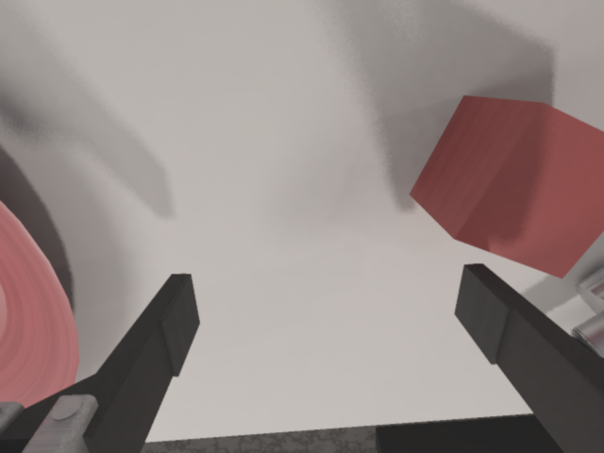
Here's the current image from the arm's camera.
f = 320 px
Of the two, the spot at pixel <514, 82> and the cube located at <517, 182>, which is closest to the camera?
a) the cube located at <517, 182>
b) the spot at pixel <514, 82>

a

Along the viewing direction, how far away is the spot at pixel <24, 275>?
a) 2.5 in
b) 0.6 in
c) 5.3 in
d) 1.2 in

c

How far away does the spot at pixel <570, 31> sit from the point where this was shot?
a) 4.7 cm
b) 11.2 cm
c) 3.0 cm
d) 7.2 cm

b

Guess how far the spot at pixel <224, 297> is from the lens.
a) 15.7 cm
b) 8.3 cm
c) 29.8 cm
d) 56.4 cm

a

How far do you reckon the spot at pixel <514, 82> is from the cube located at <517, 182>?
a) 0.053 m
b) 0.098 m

a

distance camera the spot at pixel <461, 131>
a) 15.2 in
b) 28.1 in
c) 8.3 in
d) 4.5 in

d

